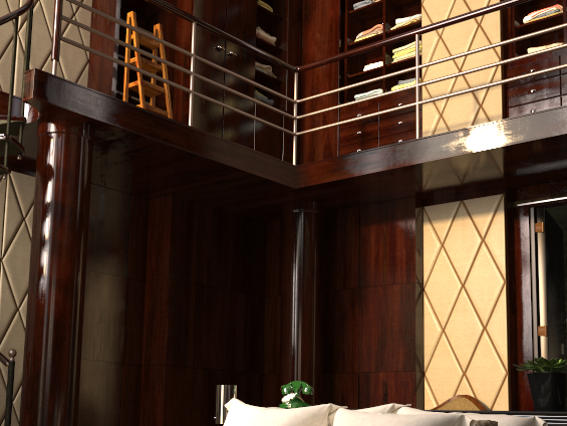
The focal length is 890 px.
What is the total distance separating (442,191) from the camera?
20.4 feet

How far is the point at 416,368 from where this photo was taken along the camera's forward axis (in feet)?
19.9

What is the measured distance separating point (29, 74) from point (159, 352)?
234cm

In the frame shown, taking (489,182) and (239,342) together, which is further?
(239,342)

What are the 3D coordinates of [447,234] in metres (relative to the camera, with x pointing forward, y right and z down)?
(6.24, 1.12, 0.15)

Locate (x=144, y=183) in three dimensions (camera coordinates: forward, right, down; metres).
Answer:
(6.10, -0.96, -0.20)

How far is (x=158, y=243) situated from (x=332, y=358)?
5.00 ft

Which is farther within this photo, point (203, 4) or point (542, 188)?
point (203, 4)

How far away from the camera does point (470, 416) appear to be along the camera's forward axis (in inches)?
125

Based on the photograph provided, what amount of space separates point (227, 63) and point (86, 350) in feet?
7.86

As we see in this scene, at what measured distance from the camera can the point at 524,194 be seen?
6.09 m

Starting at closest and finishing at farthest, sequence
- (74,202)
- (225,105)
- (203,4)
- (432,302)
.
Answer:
(74,202) → (225,105) → (432,302) → (203,4)

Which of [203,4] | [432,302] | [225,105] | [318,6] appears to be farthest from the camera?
[318,6]

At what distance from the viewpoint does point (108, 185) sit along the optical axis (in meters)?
6.16

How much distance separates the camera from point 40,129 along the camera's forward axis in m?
4.89

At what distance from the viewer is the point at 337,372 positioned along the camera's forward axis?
254 inches

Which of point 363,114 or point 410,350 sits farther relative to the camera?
point 363,114

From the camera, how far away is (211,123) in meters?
6.52

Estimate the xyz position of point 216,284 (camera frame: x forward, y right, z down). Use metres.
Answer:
(6.60, -0.50, 0.53)

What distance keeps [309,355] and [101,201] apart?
1815 mm

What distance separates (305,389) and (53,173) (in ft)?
6.05

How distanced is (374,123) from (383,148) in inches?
44.1

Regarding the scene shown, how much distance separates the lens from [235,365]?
6646mm
